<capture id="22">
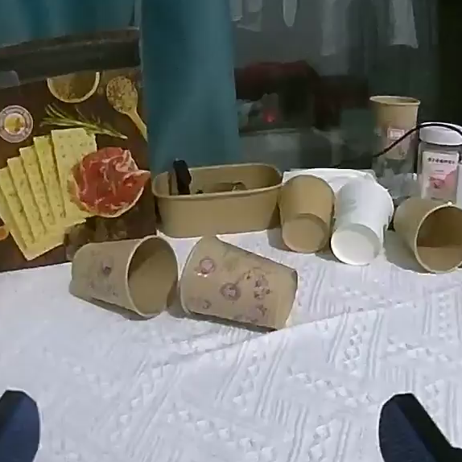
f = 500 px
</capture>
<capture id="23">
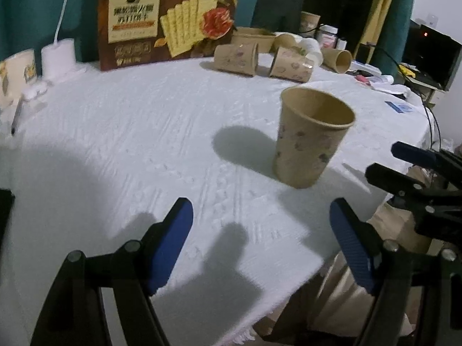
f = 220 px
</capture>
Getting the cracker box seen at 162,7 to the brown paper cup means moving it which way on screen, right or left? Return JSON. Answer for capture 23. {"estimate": "right"}
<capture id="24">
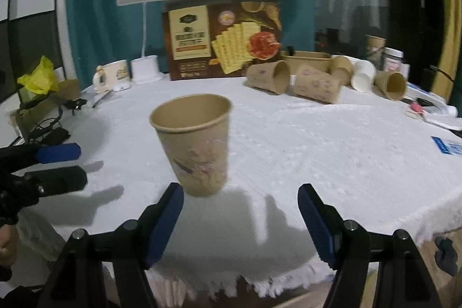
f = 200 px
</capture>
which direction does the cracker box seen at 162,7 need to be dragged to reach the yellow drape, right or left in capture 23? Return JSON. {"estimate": "right"}
